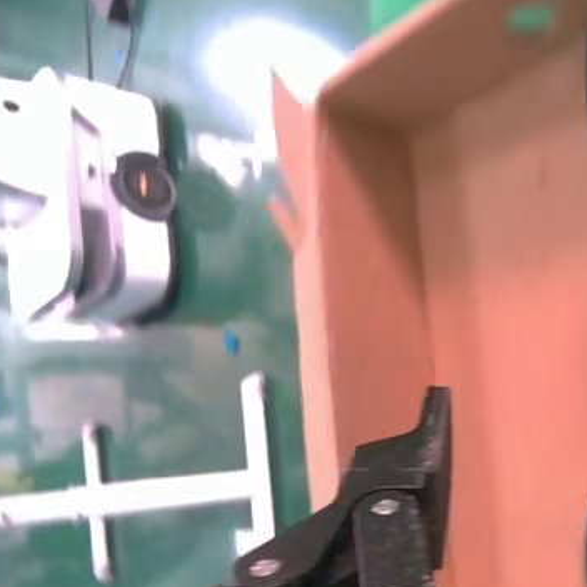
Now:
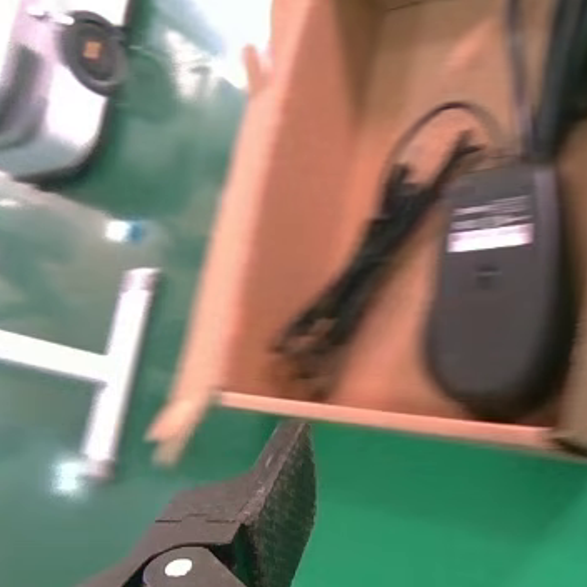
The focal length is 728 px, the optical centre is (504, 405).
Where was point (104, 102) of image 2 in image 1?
[167, 227]
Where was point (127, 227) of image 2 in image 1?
[225, 337]
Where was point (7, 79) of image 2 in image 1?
[80, 241]
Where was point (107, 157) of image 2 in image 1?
[187, 277]
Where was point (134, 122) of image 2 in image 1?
[200, 236]
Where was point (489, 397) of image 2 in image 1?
out of view
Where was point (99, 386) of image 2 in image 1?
[248, 500]
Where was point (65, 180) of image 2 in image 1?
[159, 312]
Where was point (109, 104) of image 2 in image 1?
[172, 227]
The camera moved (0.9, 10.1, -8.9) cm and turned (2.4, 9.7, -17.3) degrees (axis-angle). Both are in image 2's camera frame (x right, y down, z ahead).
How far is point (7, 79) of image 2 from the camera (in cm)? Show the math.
Match in image 1: (80, 241)
Lens distortion: too large to triangulate
Estimated depth ≈ 173.8 cm
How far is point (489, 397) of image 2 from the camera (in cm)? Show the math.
Match in image 1: out of view, so can't triangulate
Estimated depth ≈ 28.3 cm
